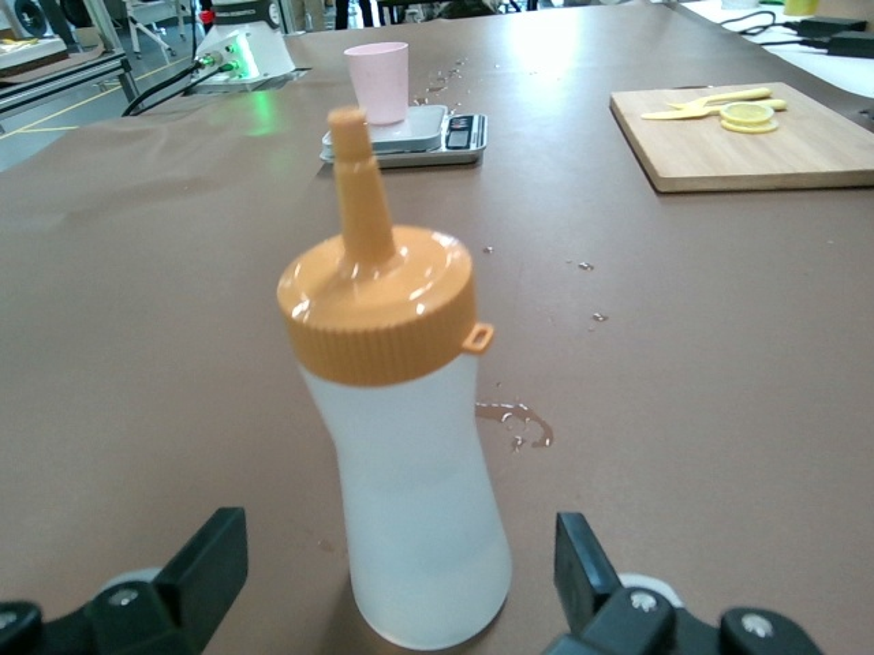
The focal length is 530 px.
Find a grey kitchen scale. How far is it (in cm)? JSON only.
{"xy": [432, 137], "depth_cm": 61.7}
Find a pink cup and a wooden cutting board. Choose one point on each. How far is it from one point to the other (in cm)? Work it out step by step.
Pink cup: pixel (377, 64), depth ~ 61.2 cm
Wooden cutting board: pixel (817, 149), depth ~ 53.8 cm
Difference across the image ~ 47.7 cm
Depth difference = 61.2 - 53.8 = 7.4 cm
Total distance = sqrt(difference across the image**2 + depth difference**2) = sqrt(47.7**2 + 7.4**2) = 48.3 cm
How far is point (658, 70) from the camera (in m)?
0.923
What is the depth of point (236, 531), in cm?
14.3
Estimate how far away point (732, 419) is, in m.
0.289
